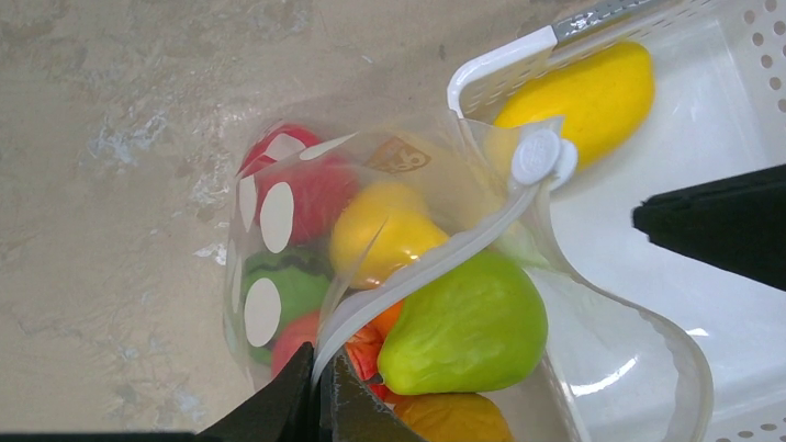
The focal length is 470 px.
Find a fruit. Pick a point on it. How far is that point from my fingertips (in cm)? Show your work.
Where the fingertips would meet: at (323, 345), depth ≈ 14.8 cm
Fruit: at (598, 92), depth ≈ 27.7 cm
Ahead = object depth - fingertip depth = 27.7 - 14.8 = 12.9 cm
Right of the fingertips ≈ 15.6 cm
Down from the fingertips ≈ -12.8 cm
Straight-line distance = √(ahead² + right² + down²) = √(12.9² + 15.6² + (-12.8)²) = 24.0 cm
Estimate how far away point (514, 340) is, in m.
0.222
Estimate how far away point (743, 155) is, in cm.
31.6
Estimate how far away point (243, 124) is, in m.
0.353
